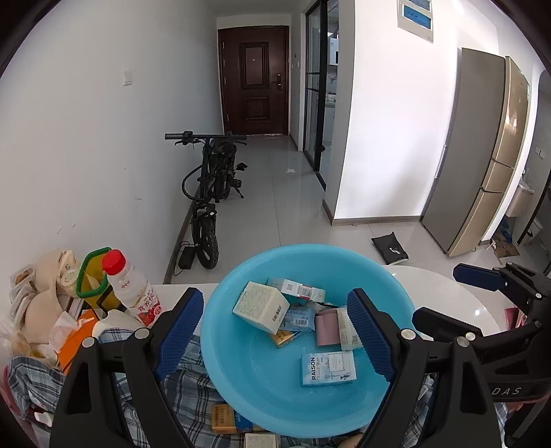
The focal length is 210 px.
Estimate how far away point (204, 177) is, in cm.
117.1
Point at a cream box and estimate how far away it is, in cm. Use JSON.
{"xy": [261, 307], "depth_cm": 29.3}
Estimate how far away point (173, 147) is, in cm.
142.9
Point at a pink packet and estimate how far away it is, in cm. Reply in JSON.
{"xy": [325, 326], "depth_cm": 33.4}
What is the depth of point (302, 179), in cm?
235.9
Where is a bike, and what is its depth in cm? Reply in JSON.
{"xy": [207, 199], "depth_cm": 123.6}
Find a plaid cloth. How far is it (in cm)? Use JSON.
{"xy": [186, 389], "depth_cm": 24.1}
